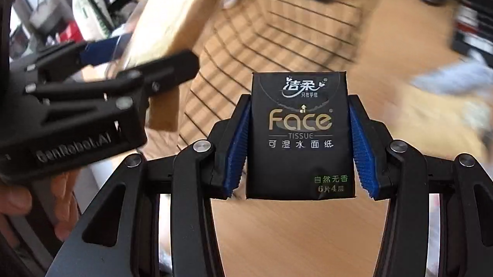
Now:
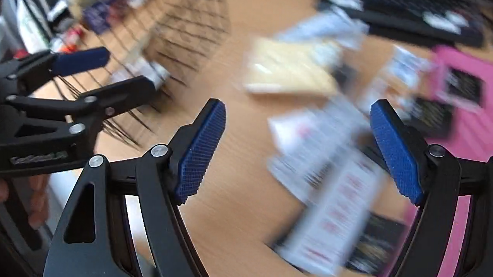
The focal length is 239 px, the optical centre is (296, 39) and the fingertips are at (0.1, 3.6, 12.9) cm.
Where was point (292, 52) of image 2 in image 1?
[441, 107]
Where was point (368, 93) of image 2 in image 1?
out of view
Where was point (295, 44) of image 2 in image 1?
[443, 97]
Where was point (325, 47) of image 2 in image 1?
[475, 106]
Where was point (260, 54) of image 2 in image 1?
[405, 105]
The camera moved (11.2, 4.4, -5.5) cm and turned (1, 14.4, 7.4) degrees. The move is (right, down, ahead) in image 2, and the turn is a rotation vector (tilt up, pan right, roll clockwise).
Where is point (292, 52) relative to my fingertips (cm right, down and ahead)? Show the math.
In image 1: (441, 107)
Lens distortion: too large to triangulate
Depth by eye ≈ 30.2 cm
Right of the camera = (x − centre x) × depth / focal length = (292 − 296) × 30.2 / 239 = -0.5 cm
Down from the camera = (y − centre y) × depth / focal length = (52 − 39) × 30.2 / 239 = 1.6 cm
Offset = (right, down, depth) − fingertips = (-0.5, 1.6, 30.2) − (0.1, 3.6, 12.9) = (-0.6, -2.0, 17.3) cm
Would closing now pinch that exact spot? no
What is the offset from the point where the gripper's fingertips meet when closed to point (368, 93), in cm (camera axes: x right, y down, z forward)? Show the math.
In image 1: out of view, so can't triangulate
Depth by eye ≈ 27.4 cm
Right of the camera ≈ 8.8 cm
Down from the camera ≈ 6.6 cm
Offset = (right, down, depth) − fingertips = (8.8, 6.6, 27.4) − (0.1, 3.6, 12.9) = (8.7, 3.0, 14.5) cm
Would closing now pinch that exact spot? no
